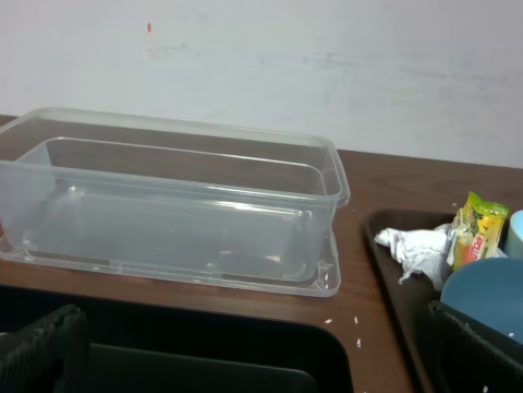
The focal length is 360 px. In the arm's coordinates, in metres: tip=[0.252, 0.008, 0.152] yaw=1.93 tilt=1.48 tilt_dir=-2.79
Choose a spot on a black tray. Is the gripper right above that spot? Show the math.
Black tray: pixel (163, 349)
Going straight down, the gripper lands: below the picture
Error right in the picture ≈ -0.046 m
Error up in the picture ≈ 0.100 m
Picture right, in the arm's axes = (cos(yaw), sin(yaw)) = (cos(1.93), sin(1.93)) = (-0.352, 0.936)
Picture up, in the arm's axes = (-sin(yaw), cos(yaw)) = (-0.936, -0.352)
Move = error right · picture right + error up · picture up = -0.046 · (-0.352, 0.936) + 0.100 · (-0.936, -0.352) = (-0.077, -0.078) m
Goal = tip + move = (0.252, 0.008) + (-0.077, -0.078) = (0.175, -0.070) m
Distance to move = √((-0.077)² + (-0.078)²) = 0.110 m
Lined up (within 0.02 m)? 0.110 ≥ 0.02, so no
